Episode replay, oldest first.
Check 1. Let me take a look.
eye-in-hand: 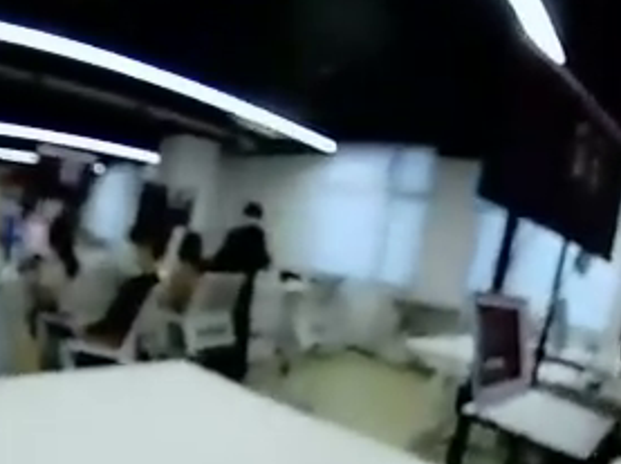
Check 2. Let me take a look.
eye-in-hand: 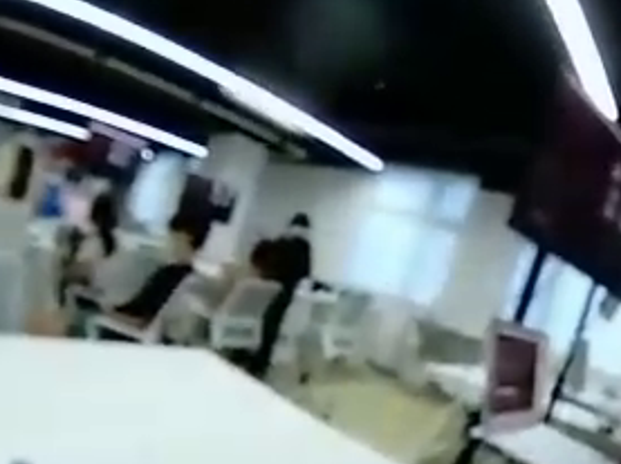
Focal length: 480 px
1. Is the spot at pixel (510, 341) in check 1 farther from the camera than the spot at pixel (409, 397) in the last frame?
nope
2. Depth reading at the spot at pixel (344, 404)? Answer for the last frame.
3.53m
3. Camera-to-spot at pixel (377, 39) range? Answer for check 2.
3.51m
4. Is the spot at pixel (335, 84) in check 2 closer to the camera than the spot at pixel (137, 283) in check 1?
nope
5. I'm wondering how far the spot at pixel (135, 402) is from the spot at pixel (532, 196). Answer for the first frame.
0.90m
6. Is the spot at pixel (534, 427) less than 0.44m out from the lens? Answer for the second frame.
nope
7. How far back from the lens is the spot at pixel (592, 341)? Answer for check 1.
3.53m
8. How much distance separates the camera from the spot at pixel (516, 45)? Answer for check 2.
2.87m
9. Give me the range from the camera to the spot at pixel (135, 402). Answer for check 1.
0.91m
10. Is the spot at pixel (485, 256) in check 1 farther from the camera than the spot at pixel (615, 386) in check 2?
yep
